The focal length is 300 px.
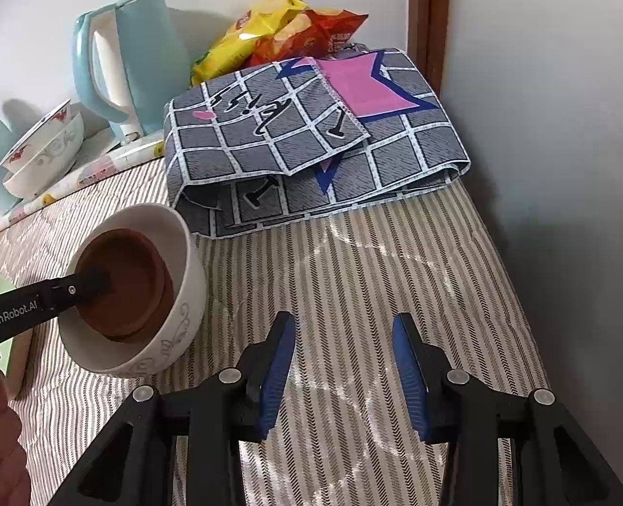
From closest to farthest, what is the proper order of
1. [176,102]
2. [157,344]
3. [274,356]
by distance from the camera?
[274,356] → [157,344] → [176,102]

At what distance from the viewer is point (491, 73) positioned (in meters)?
0.275

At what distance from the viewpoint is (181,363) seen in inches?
7.20

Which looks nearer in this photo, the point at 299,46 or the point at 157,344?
the point at 157,344

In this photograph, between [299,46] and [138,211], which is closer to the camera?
[138,211]

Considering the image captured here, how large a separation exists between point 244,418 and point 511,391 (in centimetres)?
16.7

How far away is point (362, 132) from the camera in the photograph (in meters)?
0.229

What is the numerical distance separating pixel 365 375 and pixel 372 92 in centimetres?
23.1

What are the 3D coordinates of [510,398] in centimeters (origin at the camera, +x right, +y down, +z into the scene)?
(5.4, 4.2, 6.2)

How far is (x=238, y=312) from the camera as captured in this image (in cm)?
20.0

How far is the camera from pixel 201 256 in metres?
0.230

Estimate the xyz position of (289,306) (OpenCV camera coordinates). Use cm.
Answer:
(-1.5, 3.6, 19.6)

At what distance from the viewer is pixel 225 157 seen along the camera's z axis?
21.3 cm

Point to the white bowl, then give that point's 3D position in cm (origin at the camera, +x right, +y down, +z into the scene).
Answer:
(184, 302), at (-6.8, 2.6, 14.7)

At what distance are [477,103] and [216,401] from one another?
447 mm

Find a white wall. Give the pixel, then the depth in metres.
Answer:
(579, 158), 0.181 metres

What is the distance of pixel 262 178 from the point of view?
0.242 meters

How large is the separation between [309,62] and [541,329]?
1.349ft

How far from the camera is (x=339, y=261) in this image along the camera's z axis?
0.211 meters
